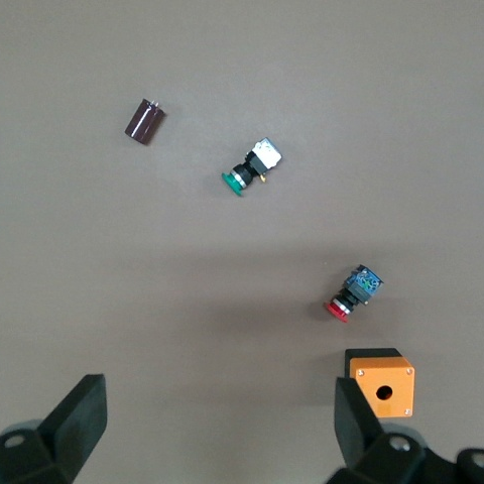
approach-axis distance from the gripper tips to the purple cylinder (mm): 359
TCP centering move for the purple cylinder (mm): 116 to the left; 180 up
